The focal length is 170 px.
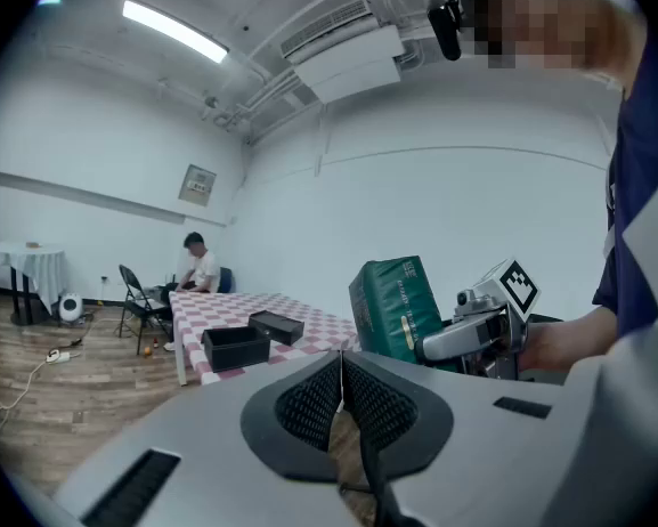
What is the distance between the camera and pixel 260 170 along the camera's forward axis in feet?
7.770

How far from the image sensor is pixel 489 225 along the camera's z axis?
803 millimetres

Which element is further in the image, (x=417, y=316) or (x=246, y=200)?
(x=246, y=200)

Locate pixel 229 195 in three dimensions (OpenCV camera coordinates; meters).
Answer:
(-1.694, -1.149, 2.622)

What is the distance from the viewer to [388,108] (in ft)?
4.226

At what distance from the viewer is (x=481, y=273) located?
813 millimetres

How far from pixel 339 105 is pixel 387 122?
2.751 feet

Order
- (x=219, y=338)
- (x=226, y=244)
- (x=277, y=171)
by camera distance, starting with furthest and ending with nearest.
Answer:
(x=226, y=244), (x=277, y=171), (x=219, y=338)

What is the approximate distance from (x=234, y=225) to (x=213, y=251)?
58.5 centimetres

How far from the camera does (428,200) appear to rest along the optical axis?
3.417 ft

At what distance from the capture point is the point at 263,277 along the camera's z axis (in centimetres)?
194.0

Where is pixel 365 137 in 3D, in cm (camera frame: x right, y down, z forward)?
(33.2, -119.7, 139.4)

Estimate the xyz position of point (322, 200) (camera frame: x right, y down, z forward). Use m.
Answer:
(-0.068, -0.600, 1.576)

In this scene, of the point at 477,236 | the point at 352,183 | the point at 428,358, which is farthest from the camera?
the point at 352,183

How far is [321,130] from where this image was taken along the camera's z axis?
161.9 cm

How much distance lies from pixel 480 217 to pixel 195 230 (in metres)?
3.401

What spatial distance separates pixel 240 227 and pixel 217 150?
55.67 inches

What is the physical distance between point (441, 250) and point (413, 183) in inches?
21.26

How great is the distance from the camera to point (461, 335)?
12.3cm

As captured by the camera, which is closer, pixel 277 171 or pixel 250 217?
pixel 277 171

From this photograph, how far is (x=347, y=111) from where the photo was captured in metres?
1.574

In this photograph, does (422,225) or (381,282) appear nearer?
(381,282)

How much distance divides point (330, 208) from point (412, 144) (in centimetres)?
88.6
